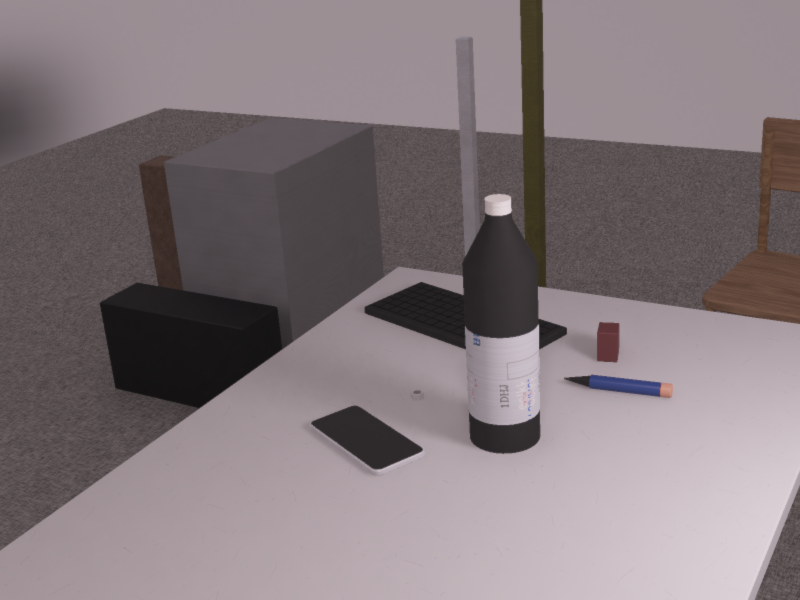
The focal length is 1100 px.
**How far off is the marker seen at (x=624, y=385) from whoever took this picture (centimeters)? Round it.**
145

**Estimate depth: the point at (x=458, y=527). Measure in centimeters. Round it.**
121

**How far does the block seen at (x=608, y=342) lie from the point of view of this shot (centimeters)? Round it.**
154

